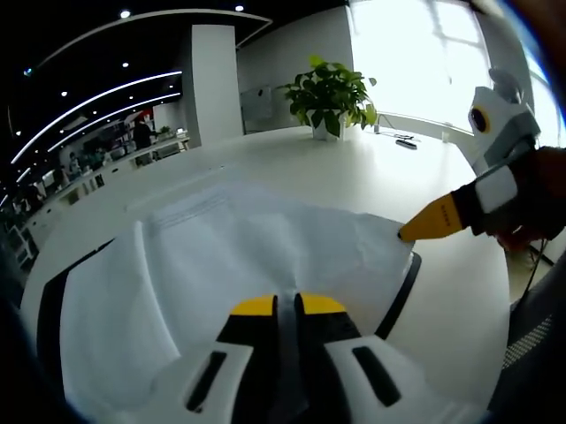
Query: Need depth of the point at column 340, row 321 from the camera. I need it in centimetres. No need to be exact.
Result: 8 cm
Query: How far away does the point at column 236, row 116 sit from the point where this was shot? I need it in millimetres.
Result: 2625 mm
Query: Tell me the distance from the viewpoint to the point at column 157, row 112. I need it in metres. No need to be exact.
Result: 4.47 m
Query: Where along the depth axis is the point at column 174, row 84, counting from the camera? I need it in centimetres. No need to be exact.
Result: 430 cm
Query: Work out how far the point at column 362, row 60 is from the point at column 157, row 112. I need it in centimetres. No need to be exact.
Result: 612 cm
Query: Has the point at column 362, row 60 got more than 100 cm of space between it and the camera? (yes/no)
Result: yes
